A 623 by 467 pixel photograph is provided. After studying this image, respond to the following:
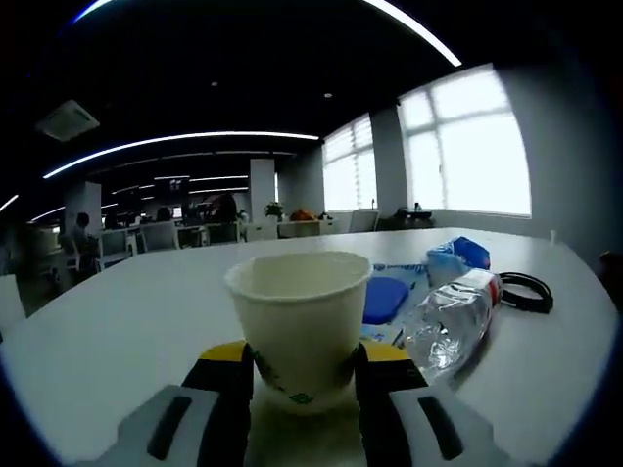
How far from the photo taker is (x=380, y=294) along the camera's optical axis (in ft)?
0.744

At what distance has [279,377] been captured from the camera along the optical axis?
3.14 inches

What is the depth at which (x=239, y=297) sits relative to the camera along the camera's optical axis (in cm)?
7.9

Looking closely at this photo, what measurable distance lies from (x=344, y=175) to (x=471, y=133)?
2.922 metres

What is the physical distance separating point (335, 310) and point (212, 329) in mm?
185

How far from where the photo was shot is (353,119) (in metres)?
3.900

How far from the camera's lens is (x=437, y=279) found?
26.5 centimetres

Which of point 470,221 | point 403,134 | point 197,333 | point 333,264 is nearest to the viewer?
point 333,264

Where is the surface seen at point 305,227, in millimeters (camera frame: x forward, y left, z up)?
(3198, 99, 90)

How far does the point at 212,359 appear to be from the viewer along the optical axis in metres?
0.076

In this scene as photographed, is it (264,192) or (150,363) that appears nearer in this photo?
(150,363)

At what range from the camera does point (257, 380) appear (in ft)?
0.392

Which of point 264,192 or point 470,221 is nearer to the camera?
point 470,221

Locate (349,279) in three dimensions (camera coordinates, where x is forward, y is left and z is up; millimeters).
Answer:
(105, -20, -24)

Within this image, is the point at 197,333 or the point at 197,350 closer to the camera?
the point at 197,350

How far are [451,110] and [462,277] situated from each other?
304.8 centimetres

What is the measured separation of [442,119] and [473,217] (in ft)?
4.638

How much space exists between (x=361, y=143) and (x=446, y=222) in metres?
2.328

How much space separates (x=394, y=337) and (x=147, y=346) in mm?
238

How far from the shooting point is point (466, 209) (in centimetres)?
205.2

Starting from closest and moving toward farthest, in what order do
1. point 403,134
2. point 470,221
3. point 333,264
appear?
point 333,264 → point 470,221 → point 403,134

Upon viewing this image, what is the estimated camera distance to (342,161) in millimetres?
4451

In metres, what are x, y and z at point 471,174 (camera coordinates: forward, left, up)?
(1.913, -1.962, 0.760)
